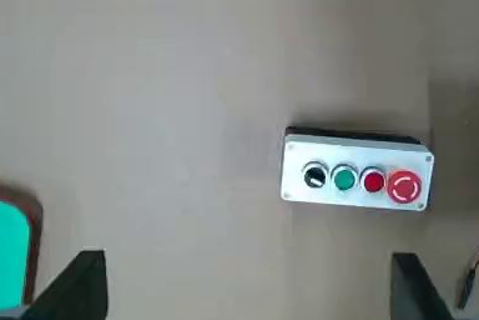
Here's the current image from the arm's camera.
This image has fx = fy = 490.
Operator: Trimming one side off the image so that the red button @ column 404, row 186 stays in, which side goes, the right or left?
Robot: left
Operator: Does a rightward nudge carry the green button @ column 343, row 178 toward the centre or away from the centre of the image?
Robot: away from the centre
